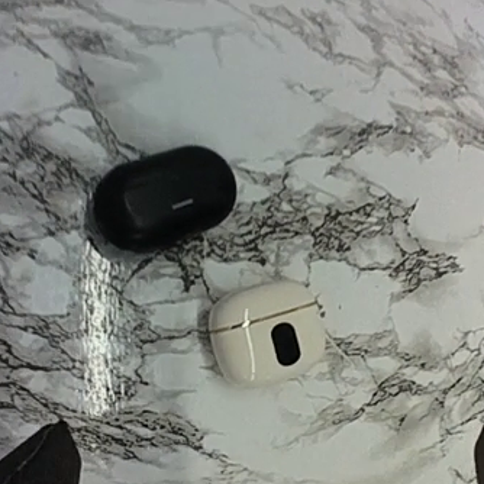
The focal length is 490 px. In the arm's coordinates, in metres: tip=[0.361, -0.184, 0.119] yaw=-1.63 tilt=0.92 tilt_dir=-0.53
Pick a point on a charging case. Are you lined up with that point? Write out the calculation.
Charging case: pixel (265, 326)
Spot straight below the gripper: (138, 416)
Error right in the picture ≈ 0.048 m
Error up in the picture ≈ 0.039 m
Picture right, in the arm's axes = (cos(yaw), sin(yaw)) = (cos(-1.63), sin(-1.63)) = (-0.059, -0.998)
Picture up, in the arm's axes = (-sin(yaw), cos(yaw)) = (0.998, -0.059)
Move = error right × picture right + error up × picture up = 0.048 × (-0.059, -0.998) + 0.039 × (0.998, -0.059) = (0.036, -0.050) m
Goal = tip + move = (0.361, -0.184) + (0.036, -0.050) = (0.397, -0.234) m
Distance to move = √(0.036² + (-0.050)²) = 0.062 m
Lined up (within 0.02 m)? 0.062 ≥ 0.02, so no
